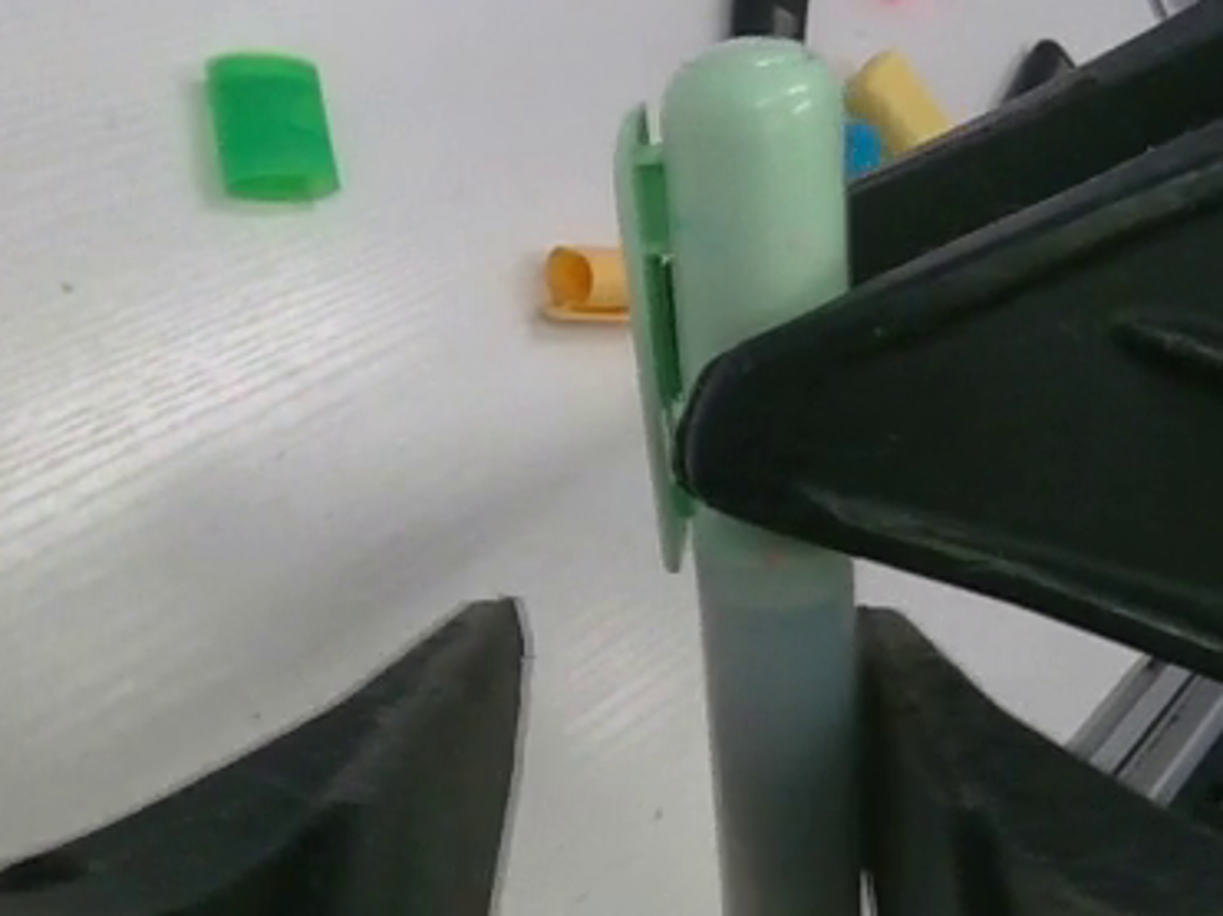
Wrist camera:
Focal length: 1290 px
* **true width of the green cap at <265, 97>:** 25 millimetres
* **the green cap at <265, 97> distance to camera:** 291 millimetres
